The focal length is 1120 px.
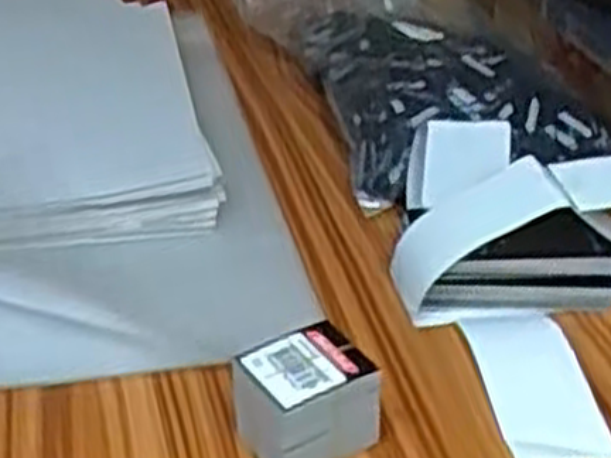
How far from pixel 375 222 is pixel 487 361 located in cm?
12.6

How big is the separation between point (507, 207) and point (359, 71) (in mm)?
186

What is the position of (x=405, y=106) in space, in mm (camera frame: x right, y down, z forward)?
(60, -74, 681)

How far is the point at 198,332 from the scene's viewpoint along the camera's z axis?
58.3 cm

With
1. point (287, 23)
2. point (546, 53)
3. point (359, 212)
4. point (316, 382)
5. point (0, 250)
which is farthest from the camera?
point (287, 23)

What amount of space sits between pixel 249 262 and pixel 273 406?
16.3 centimetres

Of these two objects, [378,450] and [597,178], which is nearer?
[378,450]

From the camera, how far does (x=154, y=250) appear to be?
2.076 ft

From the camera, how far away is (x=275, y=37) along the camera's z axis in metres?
0.845

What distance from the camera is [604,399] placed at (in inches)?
21.76

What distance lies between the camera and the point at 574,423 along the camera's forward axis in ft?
1.739

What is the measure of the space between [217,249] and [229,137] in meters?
0.122

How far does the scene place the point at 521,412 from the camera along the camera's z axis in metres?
0.542

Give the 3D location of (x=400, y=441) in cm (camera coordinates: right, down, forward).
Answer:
(4.3, 9.6, 52.4)

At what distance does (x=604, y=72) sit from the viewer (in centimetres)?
72.1

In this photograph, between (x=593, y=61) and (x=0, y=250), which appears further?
(x=593, y=61)

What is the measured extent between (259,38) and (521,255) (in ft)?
1.057

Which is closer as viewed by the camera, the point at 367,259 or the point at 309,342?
the point at 309,342

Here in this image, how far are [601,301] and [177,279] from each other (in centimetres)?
22.7

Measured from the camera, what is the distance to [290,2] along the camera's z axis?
2.788ft

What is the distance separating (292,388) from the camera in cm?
47.4

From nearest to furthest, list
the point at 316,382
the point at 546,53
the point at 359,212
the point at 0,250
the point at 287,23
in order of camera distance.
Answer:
the point at 316,382 < the point at 0,250 < the point at 359,212 < the point at 546,53 < the point at 287,23

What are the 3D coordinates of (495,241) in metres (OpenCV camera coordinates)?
(0.096, 0.006, 0.583)
